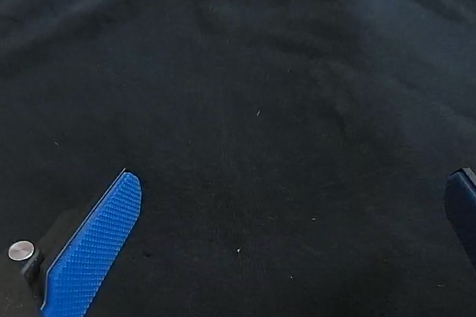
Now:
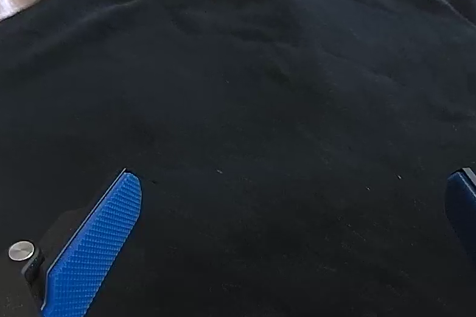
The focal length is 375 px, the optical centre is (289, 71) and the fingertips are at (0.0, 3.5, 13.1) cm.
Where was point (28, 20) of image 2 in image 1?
[10, 3]
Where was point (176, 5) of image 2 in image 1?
out of view
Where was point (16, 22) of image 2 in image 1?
out of view
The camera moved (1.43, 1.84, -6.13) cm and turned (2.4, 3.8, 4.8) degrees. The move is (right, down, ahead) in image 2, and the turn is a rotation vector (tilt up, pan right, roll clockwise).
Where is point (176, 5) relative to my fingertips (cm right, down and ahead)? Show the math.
In image 1: out of view, so can't triangulate
Depth by eye ≈ 24.2 cm
Right of the camera ≈ -7.6 cm
Down from the camera ≈ -4.4 cm
From the fingertips = (right, down, depth) − fingertips = (-7.6, -4.4, 24.2) − (0.0, 3.5, 13.1) = (-7.6, -7.9, 11.1) cm
Between the fingers? no
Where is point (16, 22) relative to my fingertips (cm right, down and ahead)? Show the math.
In image 1: out of view, so can't triangulate
Depth by eye ≈ 22.1 cm
Right of the camera ≈ -20.1 cm
Down from the camera ≈ -3.5 cm
From the fingertips = (right, down, depth) − fingertips = (-20.1, -3.5, 22.1) − (0.0, 3.5, 13.1) = (-20.1, -7.0, 9.0) cm
Between the fingers? no
